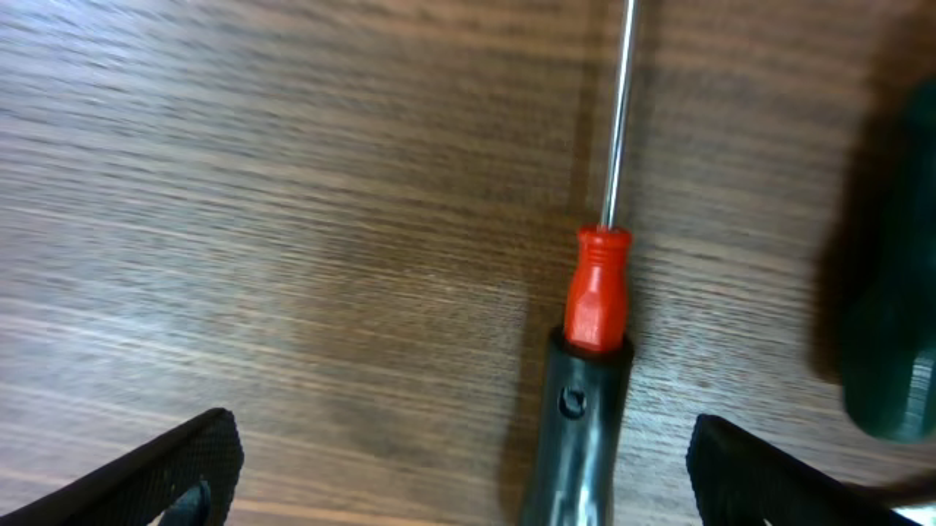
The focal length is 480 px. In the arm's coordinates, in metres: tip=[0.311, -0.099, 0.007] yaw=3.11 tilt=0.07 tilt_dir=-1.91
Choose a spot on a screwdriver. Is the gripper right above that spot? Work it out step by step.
Screwdriver: at (590, 349)
Where the gripper would land: (461, 379)
Gap right in the image ≈ 0.025 m
Gap up in the image ≈ 0.017 m
Image right, in the arm's axes = (cos(yaw), sin(yaw)) = (cos(3.11), sin(3.11)) = (-1.000, 0.032)
Image up, in the arm's axes = (-sin(yaw), cos(yaw)) = (-0.032, -1.000)
Move = gap right · image right + gap up · image up = 0.025 · (-1.000, 0.032) + 0.017 · (-0.032, -1.000) = (-0.026, -0.016) m
Target = tip + move = (0.311, -0.099) + (-0.026, -0.016) = (0.285, -0.115) m
Length of the move = √((-0.026)² + (-0.016)²) = 0.031 m
Lined up (within 0.02 m)? 0.031 ≥ 0.02, so no
